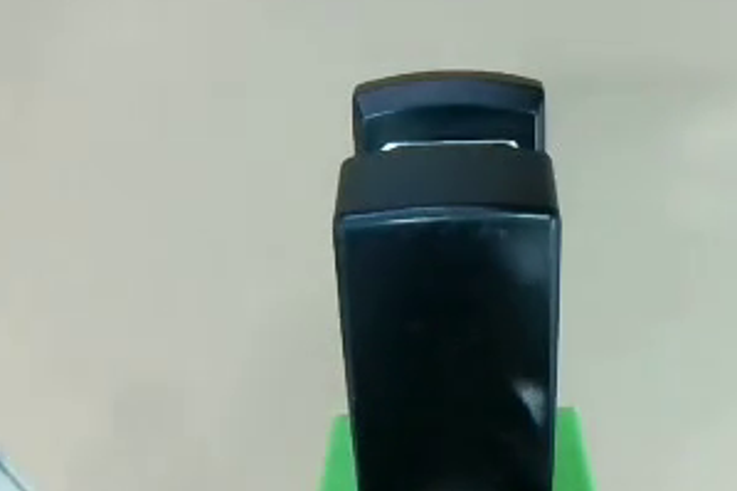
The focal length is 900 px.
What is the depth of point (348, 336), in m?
0.10
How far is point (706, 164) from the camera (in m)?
0.37
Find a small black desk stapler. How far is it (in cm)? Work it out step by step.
Position in the image: (444, 349)
Edges: (348, 402), (555, 402)
Size in the image = 555 − 348 = 207 px
True size ≈ 2.5 cm
Depth = focal length × true size ÷ size in the image = 900 × 2.5 ÷ 207 = 10.9 cm
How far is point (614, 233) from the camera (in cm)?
37.5
